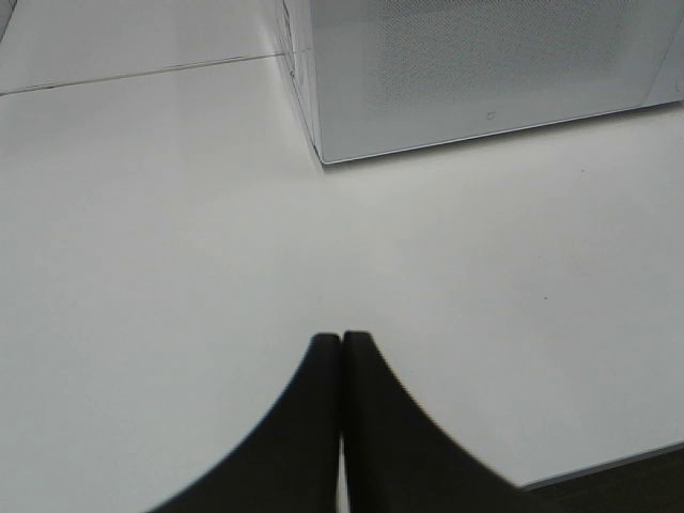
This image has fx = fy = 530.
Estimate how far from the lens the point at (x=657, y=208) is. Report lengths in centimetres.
46.4 centimetres
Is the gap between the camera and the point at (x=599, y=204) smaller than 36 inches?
yep
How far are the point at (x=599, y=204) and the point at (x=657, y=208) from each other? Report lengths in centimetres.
4.8 centimetres
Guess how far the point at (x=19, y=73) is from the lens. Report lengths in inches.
25.6 inches
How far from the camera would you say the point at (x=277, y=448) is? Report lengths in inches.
2.9 inches
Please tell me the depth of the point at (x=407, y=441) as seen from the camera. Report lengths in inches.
3.0 inches
